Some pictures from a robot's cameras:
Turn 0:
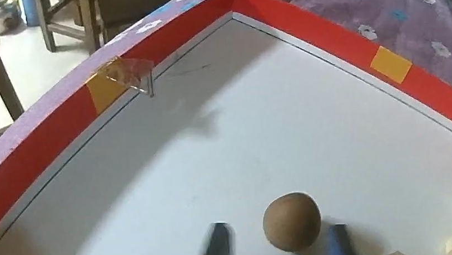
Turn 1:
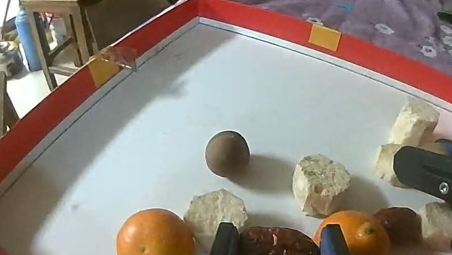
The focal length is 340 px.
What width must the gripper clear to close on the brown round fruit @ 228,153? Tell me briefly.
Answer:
Just about 0.025 m.
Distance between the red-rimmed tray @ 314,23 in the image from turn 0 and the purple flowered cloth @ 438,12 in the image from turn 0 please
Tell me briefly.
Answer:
Straight line: 0.218 m.
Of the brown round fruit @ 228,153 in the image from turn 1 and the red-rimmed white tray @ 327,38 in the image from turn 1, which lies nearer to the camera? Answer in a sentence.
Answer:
The brown round fruit is the nearer one.
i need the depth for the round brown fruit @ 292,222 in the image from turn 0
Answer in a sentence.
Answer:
I'd estimate 0.126 m.
